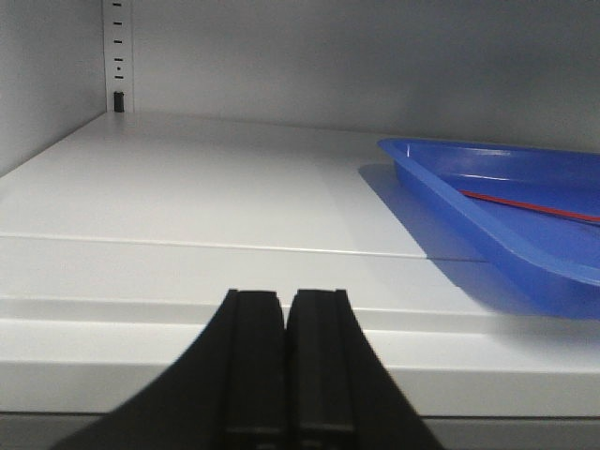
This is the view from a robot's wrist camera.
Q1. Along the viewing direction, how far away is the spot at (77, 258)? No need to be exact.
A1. 222mm

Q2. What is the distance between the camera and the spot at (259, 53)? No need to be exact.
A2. 561mm

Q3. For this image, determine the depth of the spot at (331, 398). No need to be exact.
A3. 78mm

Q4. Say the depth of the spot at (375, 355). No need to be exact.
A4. 91mm

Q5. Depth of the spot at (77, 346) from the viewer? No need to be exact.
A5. 175mm

